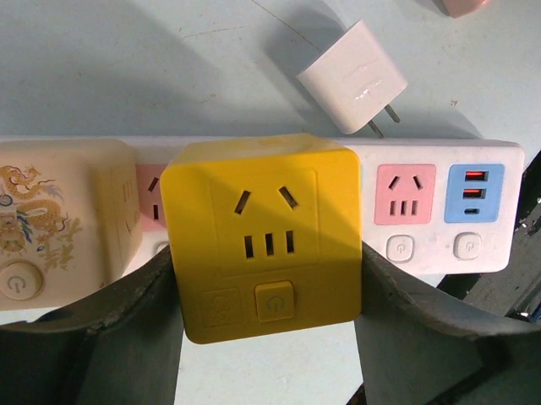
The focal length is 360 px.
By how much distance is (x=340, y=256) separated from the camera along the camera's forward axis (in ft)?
0.37

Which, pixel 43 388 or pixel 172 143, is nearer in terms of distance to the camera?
pixel 43 388

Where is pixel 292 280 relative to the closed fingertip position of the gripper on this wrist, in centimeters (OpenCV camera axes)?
(0.5, 0.7, -3.5)

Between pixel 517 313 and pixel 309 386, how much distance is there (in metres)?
0.16

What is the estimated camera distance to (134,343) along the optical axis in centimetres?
8.2

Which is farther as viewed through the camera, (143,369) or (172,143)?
(172,143)

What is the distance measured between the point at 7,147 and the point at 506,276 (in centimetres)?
29.4

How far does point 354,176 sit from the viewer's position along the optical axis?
0.356ft

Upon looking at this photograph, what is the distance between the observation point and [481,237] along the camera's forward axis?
20.8cm

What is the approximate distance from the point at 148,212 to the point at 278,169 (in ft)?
0.33

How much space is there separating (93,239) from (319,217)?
0.08 meters

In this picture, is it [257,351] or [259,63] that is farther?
[257,351]

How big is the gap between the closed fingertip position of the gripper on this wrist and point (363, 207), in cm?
6.9

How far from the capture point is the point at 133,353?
81mm

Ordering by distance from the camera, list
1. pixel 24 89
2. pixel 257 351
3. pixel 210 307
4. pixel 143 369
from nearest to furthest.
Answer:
pixel 143 369 → pixel 210 307 → pixel 24 89 → pixel 257 351

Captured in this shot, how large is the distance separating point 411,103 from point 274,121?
84 mm

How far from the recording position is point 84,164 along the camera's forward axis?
0.12 m

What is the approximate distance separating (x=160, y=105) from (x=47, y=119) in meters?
0.06

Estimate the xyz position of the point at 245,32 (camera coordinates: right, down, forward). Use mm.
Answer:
(-13, -93, 198)

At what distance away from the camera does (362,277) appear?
0.393ft

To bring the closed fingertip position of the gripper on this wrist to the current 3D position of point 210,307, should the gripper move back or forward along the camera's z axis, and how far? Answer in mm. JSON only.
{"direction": "back", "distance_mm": 36}

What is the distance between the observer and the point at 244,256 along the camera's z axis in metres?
0.11

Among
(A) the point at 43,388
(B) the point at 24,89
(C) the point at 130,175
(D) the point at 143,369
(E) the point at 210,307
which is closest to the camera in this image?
(A) the point at 43,388

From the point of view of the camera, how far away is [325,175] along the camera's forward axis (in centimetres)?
10.7

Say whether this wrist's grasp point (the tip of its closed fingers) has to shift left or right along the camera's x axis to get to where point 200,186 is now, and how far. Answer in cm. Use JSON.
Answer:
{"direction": "left", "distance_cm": 2.1}

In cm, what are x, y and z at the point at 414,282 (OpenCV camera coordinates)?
(3.9, 2.1, 9.6)

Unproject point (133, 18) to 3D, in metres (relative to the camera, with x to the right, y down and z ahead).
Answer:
(-0.071, -0.096, 0.190)
